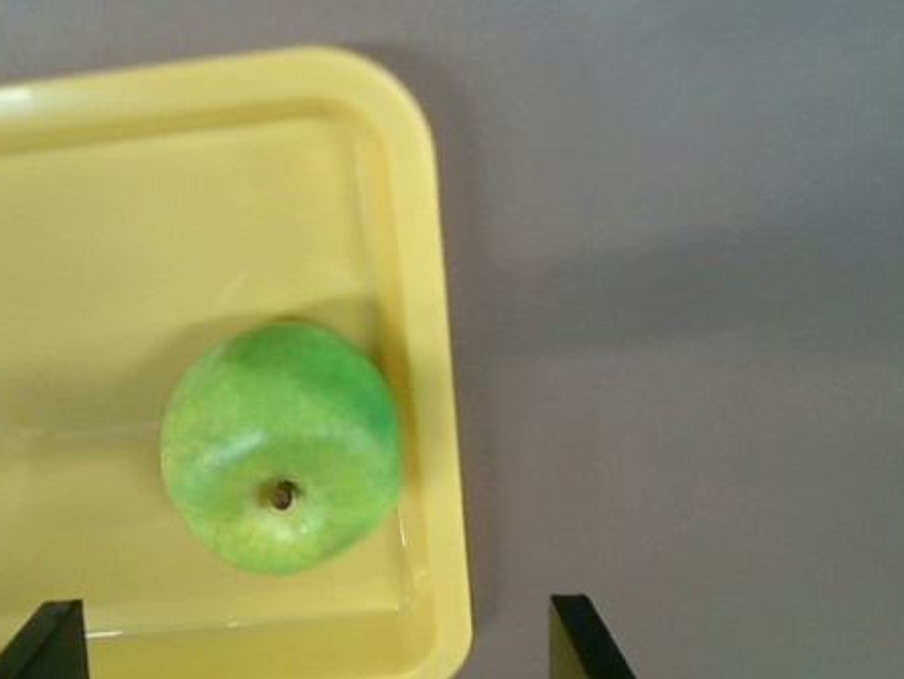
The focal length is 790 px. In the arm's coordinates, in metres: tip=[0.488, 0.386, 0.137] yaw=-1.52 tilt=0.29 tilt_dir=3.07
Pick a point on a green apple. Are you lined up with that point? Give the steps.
Green apple: pixel (281, 460)
Going straight down, the gripper lands at: (339, 428)
Error right in the picture ≈ -0.016 m
Error up in the picture ≈ -0.008 m
Picture right, in the arm's axes = (cos(yaw), sin(yaw)) = (cos(-1.52), sin(-1.52)) = (0.051, -0.999)
Picture up, in the arm's axes = (-sin(yaw), cos(yaw)) = (0.999, 0.051)
Move = error right * picture right + error up * picture up = -0.016 * (0.051, -0.999) + (-0.008) * (0.999, 0.051) = (-0.009, 0.016) m
New position = tip + move = (0.488, 0.386) + (-0.009, 0.016) = (0.479, 0.402) m
Distance to move = sqrt((-0.009)^2 + 0.016^2) = 0.018 m
Lined up (within 0.02 m)? 0.018 < 0.02, so yes
